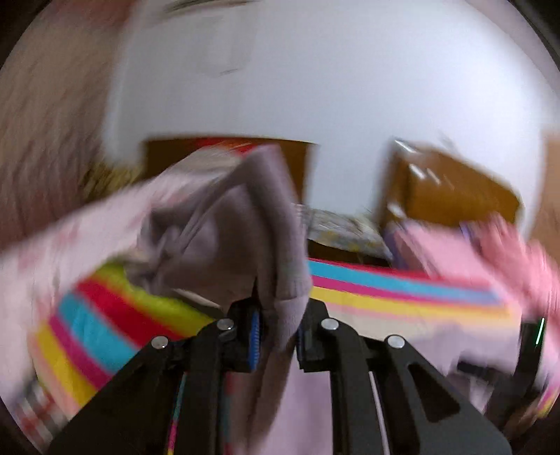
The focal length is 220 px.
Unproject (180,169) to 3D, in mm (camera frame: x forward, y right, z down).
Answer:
(1246, -620, -388)

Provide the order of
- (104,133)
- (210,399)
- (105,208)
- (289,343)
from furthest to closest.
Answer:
(104,133)
(105,208)
(289,343)
(210,399)

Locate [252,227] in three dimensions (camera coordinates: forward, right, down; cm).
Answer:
(9.0, -1.1, -0.1)

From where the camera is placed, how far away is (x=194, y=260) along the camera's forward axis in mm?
113

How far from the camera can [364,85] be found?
4.123 feet

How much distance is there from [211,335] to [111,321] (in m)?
0.31

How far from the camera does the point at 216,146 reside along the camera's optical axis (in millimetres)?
1357

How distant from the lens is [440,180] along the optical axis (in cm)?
129.2

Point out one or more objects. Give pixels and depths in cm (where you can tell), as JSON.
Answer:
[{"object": "lilac pants", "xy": [228, 231]}, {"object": "rainbow-striped sheet", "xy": [403, 291], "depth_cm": 42.6}]

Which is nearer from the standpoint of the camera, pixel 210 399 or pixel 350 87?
pixel 210 399

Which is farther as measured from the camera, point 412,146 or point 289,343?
point 412,146

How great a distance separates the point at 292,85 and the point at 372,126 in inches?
25.87

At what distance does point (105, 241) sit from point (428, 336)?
89.2cm

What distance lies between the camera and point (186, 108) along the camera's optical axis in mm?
1444

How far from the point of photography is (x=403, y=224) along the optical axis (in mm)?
1230

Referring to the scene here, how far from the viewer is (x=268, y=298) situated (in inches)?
3.37

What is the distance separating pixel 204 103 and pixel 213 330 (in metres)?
1.78

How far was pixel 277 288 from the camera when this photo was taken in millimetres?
84
